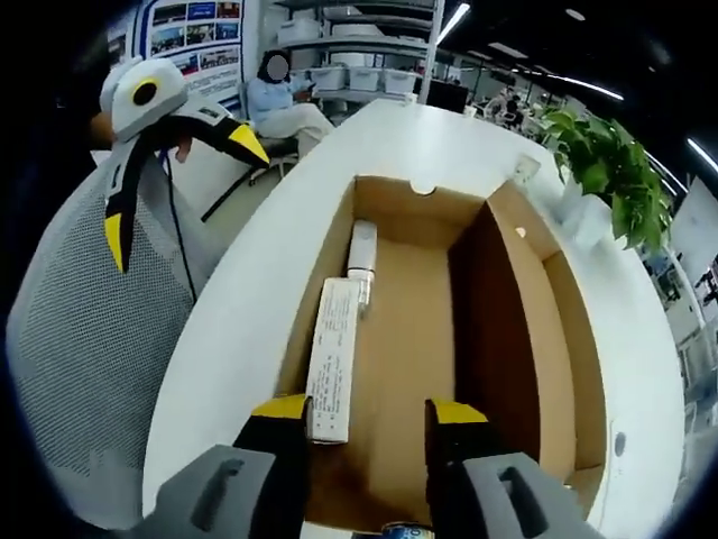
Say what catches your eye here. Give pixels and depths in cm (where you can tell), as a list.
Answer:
- long white carton (333, 359): 14.1 cm
- small white tube (361, 249): 24.9 cm
- blue package (404, 530)
- box (539, 337): 13.9 cm

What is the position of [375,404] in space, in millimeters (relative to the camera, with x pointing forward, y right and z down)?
(184, 5, 99)

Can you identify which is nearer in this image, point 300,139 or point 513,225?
point 513,225

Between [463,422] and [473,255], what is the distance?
0.20 meters

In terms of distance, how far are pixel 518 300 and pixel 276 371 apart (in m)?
0.21

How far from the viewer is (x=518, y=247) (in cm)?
22.0

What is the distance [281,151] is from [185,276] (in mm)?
1739

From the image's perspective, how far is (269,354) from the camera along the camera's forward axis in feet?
0.67

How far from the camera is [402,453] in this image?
6.27 inches

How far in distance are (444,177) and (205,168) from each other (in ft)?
5.96

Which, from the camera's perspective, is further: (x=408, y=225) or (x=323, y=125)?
(x=323, y=125)

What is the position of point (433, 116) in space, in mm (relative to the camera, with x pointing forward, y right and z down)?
(878, 302, -815)

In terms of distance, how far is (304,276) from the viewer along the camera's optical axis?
26.1cm

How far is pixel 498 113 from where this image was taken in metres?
3.40

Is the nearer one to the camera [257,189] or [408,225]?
[408,225]

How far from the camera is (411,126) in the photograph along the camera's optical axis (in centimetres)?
68.2

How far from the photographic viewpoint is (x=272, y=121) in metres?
1.25

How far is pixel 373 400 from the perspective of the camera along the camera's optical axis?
0.611 feet
